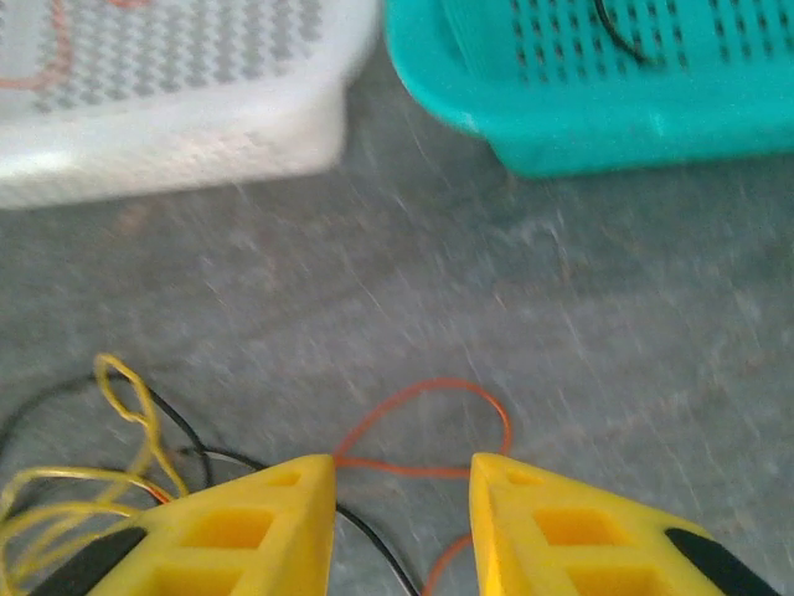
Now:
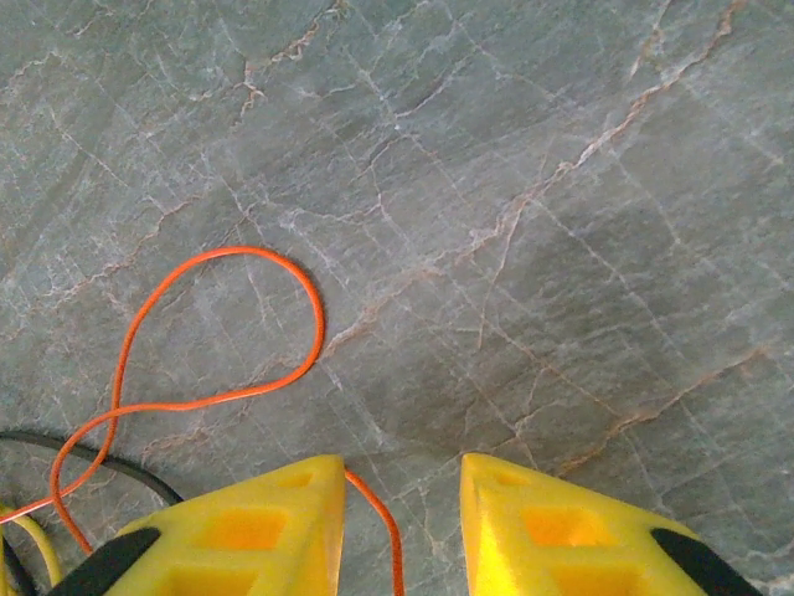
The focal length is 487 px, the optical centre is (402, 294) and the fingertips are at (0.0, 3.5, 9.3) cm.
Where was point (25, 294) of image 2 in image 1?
[271, 357]
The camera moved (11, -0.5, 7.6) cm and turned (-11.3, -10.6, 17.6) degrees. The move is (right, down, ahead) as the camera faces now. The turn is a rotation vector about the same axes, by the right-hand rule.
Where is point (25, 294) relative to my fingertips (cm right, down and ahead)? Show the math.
In image 1: (271, 357)
Lens distortion: small
Corrected for the turn = (271, 357) rotated by (11.3, 10.6, -17.6) degrees = (373, 283)
Disparity in x = 373 − 25 = 348 px
Pixels from centre = 373 − 402 = -29 px
Depth = (focal length × move right − pixels from centre × move ahead) ÷ disparity = (487 × 11 − (-29) × 7.6) ÷ 348 = (5357 − (-220.4)) ÷ 348 = 5577.4 ÷ 348 = 16.0 cm
Right of the camera ≈ -12.6 cm
Down from the camera ≈ 0.0 cm
From the fingertips = (right, down, depth) − fingertips = (-12.6, 0.0, 16.0) − (0.0, 3.5, 9.3) = (-12.6, -3.5, 6.7) cm
Between the fingers? no
